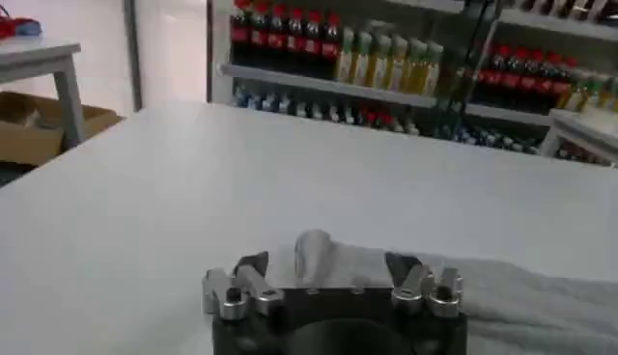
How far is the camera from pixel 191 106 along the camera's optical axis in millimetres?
577

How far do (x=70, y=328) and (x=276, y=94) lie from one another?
4.648 feet

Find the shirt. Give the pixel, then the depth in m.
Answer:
[314,254], 0.268 m

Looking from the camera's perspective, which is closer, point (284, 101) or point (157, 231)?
point (157, 231)

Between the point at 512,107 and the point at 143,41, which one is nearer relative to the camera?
the point at 512,107

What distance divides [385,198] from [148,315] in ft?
0.930

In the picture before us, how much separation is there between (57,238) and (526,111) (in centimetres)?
159.1

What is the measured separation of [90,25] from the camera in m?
1.786

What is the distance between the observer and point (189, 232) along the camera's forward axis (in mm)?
285

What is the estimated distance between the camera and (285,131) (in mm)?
535

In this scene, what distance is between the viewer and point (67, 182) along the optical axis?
0.322 m

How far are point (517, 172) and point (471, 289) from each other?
366 millimetres

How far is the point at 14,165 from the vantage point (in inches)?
64.31

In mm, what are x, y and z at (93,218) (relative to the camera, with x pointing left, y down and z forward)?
(193, 33, 282)

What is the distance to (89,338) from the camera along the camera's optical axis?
0.622 feet

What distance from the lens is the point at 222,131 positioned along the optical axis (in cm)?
49.8

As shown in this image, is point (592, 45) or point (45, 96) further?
point (45, 96)

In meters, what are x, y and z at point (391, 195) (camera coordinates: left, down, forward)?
(-0.103, 0.017, 0.404)
